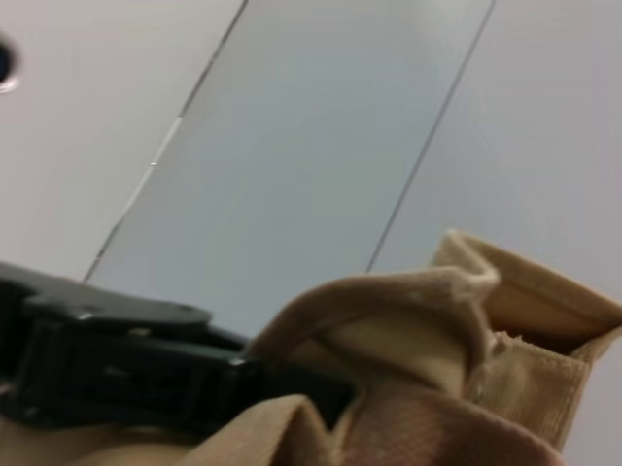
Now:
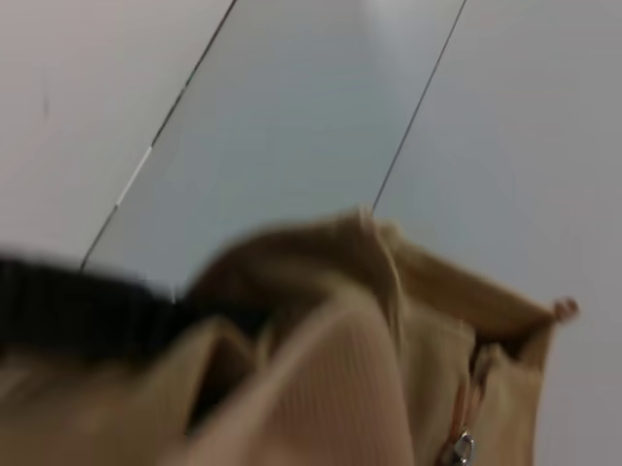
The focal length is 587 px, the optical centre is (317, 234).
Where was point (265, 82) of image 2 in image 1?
[295, 52]
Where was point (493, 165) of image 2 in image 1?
[538, 137]
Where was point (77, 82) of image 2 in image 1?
[102, 52]
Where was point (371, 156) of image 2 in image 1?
[406, 129]
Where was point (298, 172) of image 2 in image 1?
[329, 146]
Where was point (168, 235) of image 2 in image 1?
[195, 211]
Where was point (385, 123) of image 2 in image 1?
[421, 94]
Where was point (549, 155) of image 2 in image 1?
[601, 126]
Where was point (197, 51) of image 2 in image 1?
[224, 21]
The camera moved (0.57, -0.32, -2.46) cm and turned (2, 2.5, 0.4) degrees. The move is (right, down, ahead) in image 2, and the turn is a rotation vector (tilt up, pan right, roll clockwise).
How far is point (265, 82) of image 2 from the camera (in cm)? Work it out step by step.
Match in image 1: (295, 52)
Lens distortion: small
Without the rotation = (295, 52) rotated by (-2, -2.5, -0.4) degrees = (268, 74)
Disparity in y = 74 - 82 = -8 px, too small to triangulate
Estimated depth ≈ 75.2 cm
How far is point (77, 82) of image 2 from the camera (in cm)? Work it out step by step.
Match in image 1: (102, 52)
Lens distortion: small
Without the rotation = (102, 52) rotated by (-2, -2.5, -0.4) degrees = (74, 73)
Disparity in y = 73 - 82 = -9 px, too small to triangulate
Estimated depth ≈ 71.6 cm
